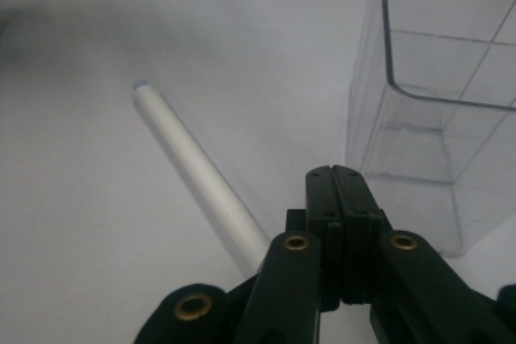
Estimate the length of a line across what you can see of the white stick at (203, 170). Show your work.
Actual span ≈ 1.2 cm
Edges: (191, 179), (212, 164)
Span in the image = √((212 - 191)² + (179 - 164)²) = 26 px
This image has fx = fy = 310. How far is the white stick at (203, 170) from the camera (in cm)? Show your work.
Distance = focal length · actual span / span in the image = 310 · 1.2 / 26 = 14.3 cm
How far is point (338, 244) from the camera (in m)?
0.075
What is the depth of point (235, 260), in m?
0.135
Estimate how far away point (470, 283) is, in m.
0.134
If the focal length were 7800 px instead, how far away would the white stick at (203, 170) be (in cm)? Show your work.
Distance = focal length · actual span / span in the image = 7800 · 1.2 / 26 = 360.0 cm
